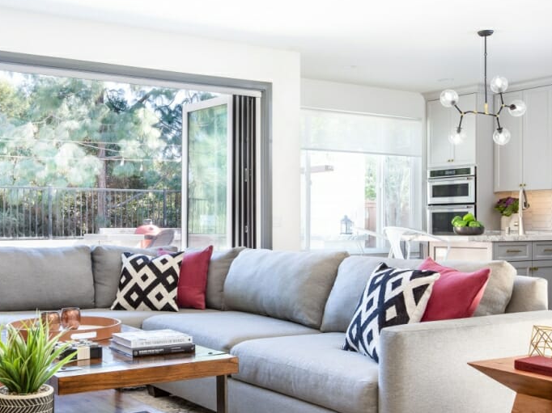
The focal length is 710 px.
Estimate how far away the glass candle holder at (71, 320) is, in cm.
313.7
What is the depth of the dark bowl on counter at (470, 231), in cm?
601.6
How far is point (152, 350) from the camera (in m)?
2.658
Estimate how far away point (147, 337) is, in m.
2.686
